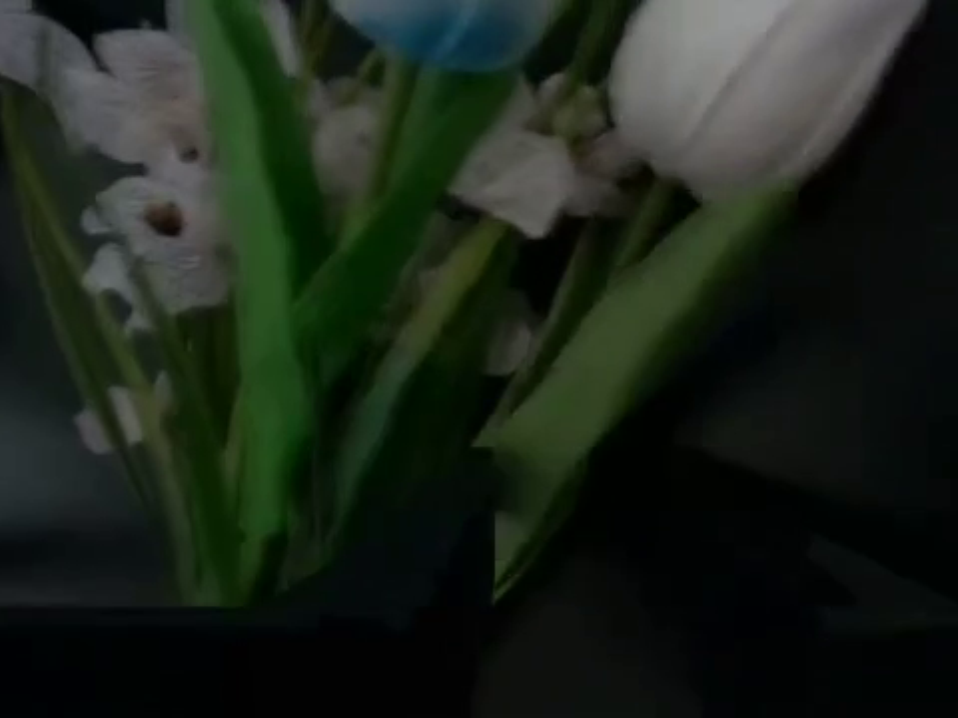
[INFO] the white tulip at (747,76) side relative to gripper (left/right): right
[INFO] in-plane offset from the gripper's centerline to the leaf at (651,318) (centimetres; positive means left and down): -0.8, -3.0
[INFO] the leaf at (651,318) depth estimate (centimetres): 8.7
